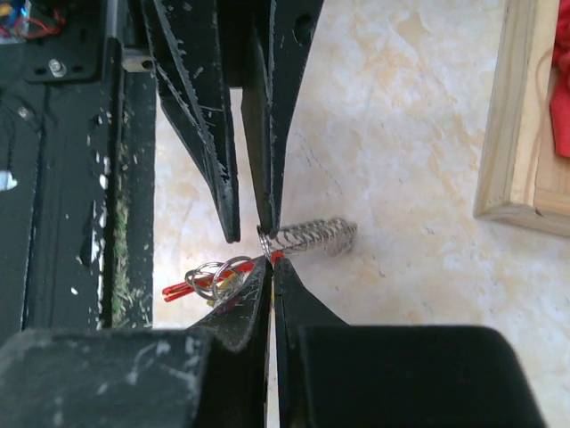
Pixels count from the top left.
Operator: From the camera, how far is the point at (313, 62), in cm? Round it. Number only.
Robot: 32
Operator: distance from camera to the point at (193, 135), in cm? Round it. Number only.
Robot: 16
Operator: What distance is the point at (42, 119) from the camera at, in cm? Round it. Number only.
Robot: 31
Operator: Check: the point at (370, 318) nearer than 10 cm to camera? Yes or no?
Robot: No
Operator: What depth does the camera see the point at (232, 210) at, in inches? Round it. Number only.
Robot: 5
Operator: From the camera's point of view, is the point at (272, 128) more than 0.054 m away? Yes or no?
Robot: Yes
